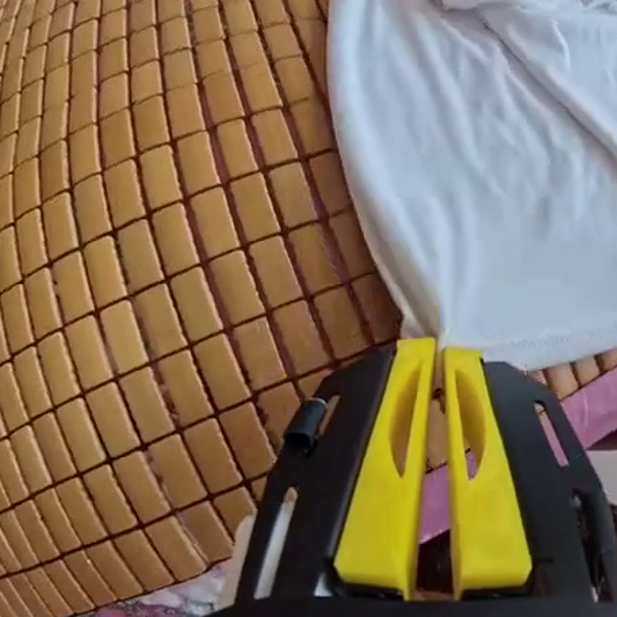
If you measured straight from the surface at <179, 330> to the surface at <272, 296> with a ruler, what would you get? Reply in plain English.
Somewhere around 5.9 centimeters.
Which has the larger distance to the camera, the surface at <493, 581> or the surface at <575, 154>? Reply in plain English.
That's the surface at <575, 154>.
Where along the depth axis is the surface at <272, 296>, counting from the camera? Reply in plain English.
About 23.1 centimeters.
